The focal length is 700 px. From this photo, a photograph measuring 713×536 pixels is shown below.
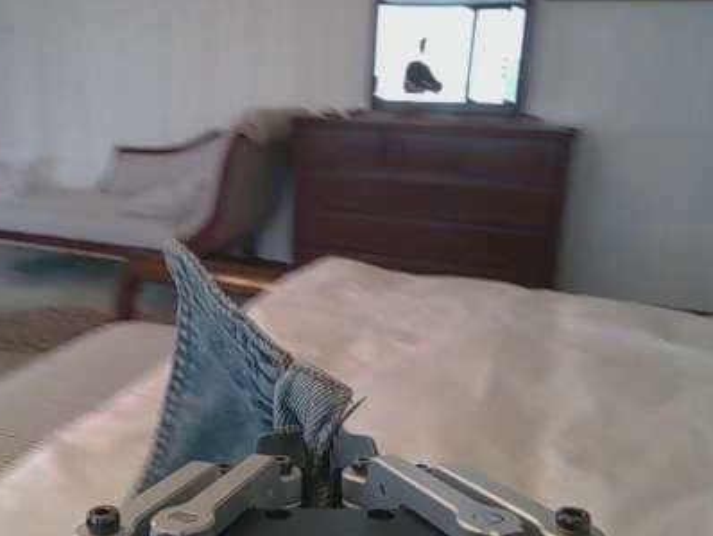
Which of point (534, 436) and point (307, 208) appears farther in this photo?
point (307, 208)

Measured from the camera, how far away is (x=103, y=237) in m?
3.055

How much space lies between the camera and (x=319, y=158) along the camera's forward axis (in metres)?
3.013

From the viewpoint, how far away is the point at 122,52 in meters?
3.612

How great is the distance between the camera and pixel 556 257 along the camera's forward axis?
286.0 cm

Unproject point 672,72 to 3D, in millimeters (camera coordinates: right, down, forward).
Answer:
(1284, -799, 3028)

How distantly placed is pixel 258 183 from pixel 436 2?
1.111 metres

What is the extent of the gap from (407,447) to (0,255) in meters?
3.583

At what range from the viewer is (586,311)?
1.340m

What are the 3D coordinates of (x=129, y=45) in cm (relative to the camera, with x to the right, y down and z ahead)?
(-119.0, -117.0, 359.3)

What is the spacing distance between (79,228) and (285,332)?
231.2 centimetres

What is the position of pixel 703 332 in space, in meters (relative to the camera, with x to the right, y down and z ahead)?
(0.614, 0.116, 1.314)

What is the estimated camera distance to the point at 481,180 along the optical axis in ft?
9.381

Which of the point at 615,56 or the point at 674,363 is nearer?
the point at 674,363

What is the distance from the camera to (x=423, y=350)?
1076 millimetres

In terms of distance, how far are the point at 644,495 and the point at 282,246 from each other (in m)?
2.872

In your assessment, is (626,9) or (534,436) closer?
(534,436)

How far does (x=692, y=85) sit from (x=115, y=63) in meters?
2.735

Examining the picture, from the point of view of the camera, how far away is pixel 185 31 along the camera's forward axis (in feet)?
11.476

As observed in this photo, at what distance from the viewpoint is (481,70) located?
3183mm

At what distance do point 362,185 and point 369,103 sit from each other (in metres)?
0.542
